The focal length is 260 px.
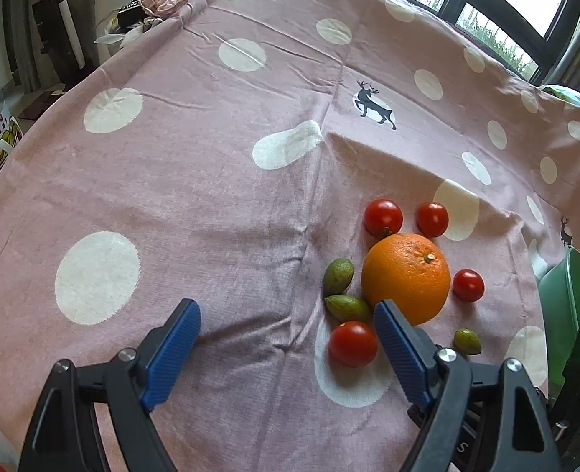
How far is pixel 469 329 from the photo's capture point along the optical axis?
6.63 inches

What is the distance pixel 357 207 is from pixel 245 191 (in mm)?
92

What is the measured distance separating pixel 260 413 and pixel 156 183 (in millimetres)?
172

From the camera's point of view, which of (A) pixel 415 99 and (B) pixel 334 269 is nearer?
(B) pixel 334 269

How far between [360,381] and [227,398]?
82 millimetres

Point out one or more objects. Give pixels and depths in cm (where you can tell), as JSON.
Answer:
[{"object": "bowl", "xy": [565, 295]}, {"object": "orange", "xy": [407, 276], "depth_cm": 13.3}]

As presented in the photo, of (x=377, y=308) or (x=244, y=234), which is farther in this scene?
(x=244, y=234)

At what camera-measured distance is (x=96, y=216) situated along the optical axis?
0.150m

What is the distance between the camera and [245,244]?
15.0 cm

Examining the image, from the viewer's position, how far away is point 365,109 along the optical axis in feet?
0.983

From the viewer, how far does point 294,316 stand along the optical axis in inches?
5.08

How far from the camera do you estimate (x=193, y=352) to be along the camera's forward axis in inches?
4.27

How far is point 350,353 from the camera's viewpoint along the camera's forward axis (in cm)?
12.7

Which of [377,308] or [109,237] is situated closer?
[377,308]

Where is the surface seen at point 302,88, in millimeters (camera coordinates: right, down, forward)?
(17, -191, 295)

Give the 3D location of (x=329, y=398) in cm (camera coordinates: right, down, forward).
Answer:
(2.2, 9.2, 12.3)

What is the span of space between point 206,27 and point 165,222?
0.297 meters

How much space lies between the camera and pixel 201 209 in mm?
175
